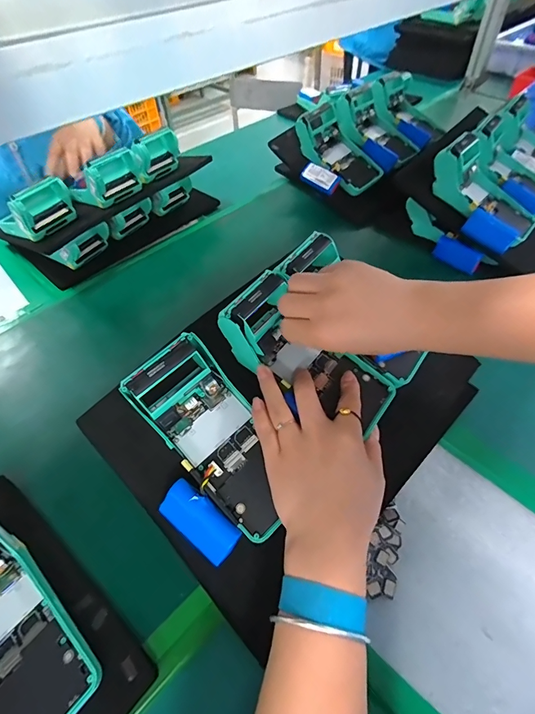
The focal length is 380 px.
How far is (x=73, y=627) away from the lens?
0.941 feet

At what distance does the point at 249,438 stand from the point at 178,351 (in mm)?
99

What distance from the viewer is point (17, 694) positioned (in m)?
0.265

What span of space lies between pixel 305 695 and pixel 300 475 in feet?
0.400

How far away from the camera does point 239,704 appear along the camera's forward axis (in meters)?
0.288

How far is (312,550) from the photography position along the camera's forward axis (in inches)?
9.70

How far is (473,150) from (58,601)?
2.409 feet

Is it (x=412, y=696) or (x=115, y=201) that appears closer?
(x=412, y=696)

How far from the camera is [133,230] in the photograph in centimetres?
68.3

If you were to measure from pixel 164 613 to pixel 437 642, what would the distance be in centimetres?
23.7

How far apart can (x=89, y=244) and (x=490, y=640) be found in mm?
713

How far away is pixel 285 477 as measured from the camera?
0.285 m

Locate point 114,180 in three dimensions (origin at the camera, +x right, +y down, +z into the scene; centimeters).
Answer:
(-23.1, -26.6, 56.6)

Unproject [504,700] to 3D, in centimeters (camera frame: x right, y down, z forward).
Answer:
(17.4, 25.2, 27.5)

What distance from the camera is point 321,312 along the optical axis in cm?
30.5

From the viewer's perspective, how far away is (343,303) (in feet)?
0.977

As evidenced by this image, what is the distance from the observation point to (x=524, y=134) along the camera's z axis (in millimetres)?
658

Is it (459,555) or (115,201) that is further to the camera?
(115,201)

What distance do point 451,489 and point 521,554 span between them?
7.4 centimetres

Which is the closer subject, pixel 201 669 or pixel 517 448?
pixel 201 669

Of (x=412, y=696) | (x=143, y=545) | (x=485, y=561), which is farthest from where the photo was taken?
(x=143, y=545)

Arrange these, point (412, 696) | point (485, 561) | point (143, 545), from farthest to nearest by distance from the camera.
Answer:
1. point (143, 545)
2. point (485, 561)
3. point (412, 696)

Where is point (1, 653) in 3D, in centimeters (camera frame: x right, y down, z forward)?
(-20.0, 22.3, 28.3)
